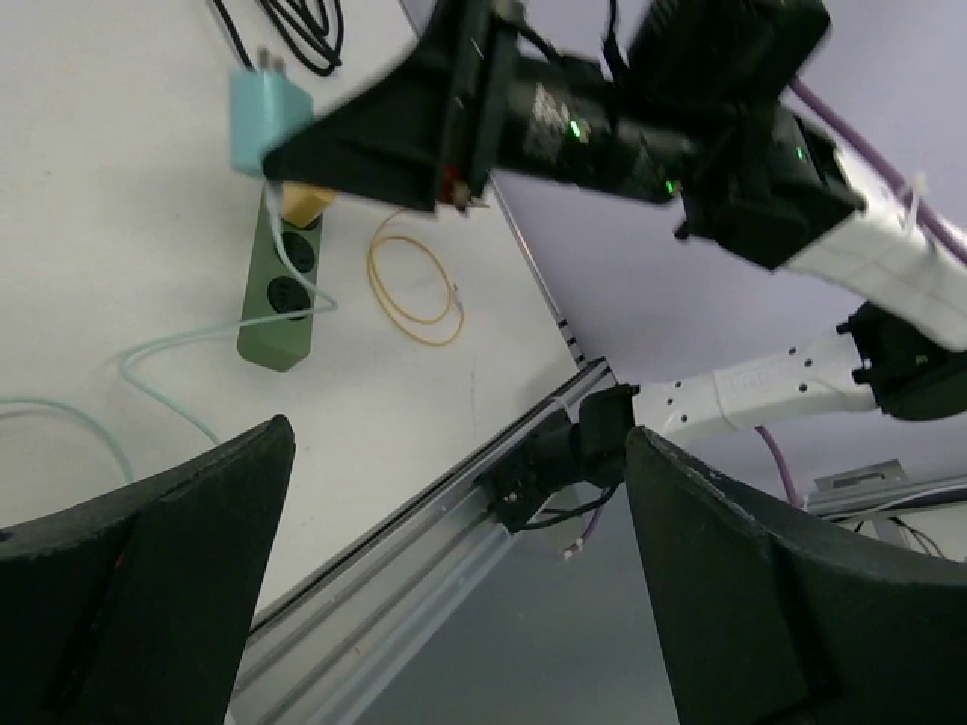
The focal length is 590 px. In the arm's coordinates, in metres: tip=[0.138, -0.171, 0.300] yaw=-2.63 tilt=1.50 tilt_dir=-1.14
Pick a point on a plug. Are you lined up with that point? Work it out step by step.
Plug: at (269, 106)
Spot straight below the gripper: (68, 594)
Gap right in the image: about -0.046 m (measured parallel to the ground, though from here the point appears right of the landing spot)
Gap up in the image: about 0.170 m
Image right, in the arm's axes = (cos(yaw), sin(yaw)) = (cos(-2.63), sin(-2.63)) = (-0.872, -0.490)
Image up, in the arm's axes = (-sin(yaw), cos(yaw)) = (0.490, -0.872)
Move = gap right * image right + gap up * image up = -0.046 * (-0.872, -0.490) + 0.170 * (0.490, -0.872) = (0.123, -0.126) m
Goal = tip + move = (0.138, -0.171) + (0.123, -0.126) = (0.261, -0.297) m
Distance to move = sqrt(0.123^2 + (-0.126)^2) = 0.176 m
Lined up (within 0.02 m)? 0.176 >= 0.02, so no
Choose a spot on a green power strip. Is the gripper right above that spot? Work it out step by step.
Green power strip: at (277, 346)
Spot straight below the gripper: (68, 594)
Gap right in the image: about 0.066 m
Gap up in the image: about 0.182 m
Image right, in the arm's axes = (cos(yaw), sin(yaw)) = (cos(-2.63), sin(-2.63)) = (-0.872, -0.490)
Image up, in the arm's axes = (-sin(yaw), cos(yaw)) = (0.490, -0.872)
Move = gap right * image right + gap up * image up = 0.066 * (-0.872, -0.490) + 0.182 * (0.490, -0.872) = (0.032, -0.191) m
Goal = tip + move = (0.138, -0.171) + (0.032, -0.191) = (0.170, -0.362) m
Distance to move = sqrt(0.032^2 + (-0.191)^2) = 0.194 m
Lined up (within 0.02 m)? 0.194 >= 0.02, so no
